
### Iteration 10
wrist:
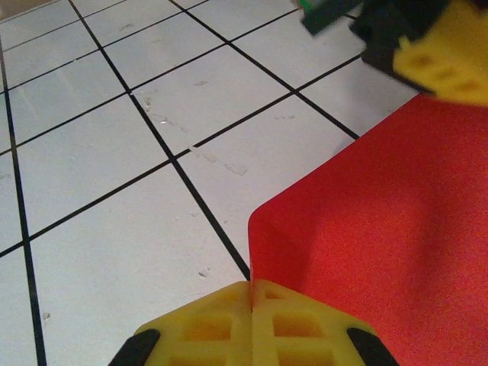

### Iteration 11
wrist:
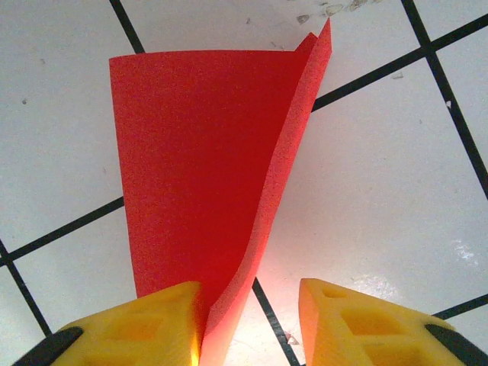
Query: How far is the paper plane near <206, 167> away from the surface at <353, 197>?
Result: Around 6.1 centimetres.
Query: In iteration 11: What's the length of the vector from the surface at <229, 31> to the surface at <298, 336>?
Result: Around 12.9 centimetres.
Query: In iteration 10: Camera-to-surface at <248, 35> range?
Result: Around 27.8 centimetres.
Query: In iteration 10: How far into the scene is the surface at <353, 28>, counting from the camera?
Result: Around 10.5 centimetres.
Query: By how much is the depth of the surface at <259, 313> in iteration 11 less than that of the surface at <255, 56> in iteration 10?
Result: 12.6 centimetres.
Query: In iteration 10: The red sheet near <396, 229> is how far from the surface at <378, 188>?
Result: Around 2.3 centimetres.
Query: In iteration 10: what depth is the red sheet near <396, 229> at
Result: Around 14.0 centimetres.
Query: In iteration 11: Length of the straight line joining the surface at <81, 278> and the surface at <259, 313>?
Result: Around 8.2 centimetres.
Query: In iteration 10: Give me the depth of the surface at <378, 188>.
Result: Around 15.3 centimetres.
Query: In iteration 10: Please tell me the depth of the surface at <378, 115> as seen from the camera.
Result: Around 19.1 centimetres.
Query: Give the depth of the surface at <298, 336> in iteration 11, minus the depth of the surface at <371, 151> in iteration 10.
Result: -3.6 centimetres.
